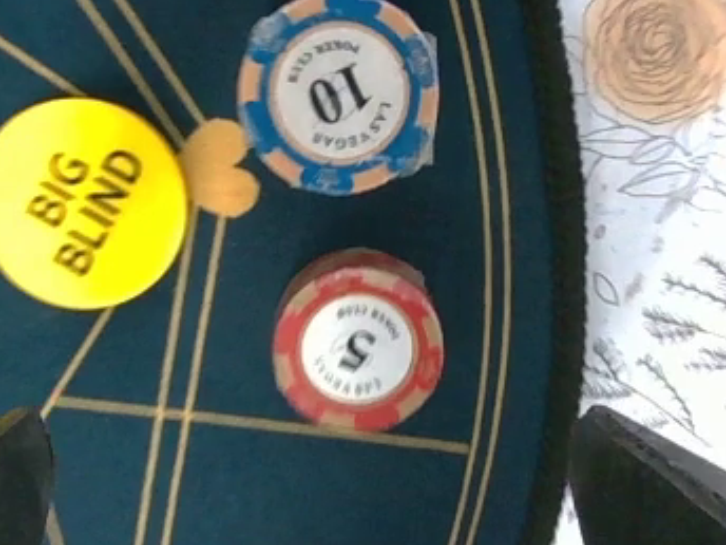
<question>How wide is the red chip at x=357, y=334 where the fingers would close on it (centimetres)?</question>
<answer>I'd put it at 4.0 centimetres.</answer>
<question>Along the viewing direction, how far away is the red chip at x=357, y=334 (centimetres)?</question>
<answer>About 21.3 centimetres from the camera.</answer>
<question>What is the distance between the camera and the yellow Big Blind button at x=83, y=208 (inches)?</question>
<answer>Around 8.5 inches.</answer>
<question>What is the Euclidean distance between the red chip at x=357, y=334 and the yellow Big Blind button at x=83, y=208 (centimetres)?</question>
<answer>About 7.2 centimetres apart.</answer>
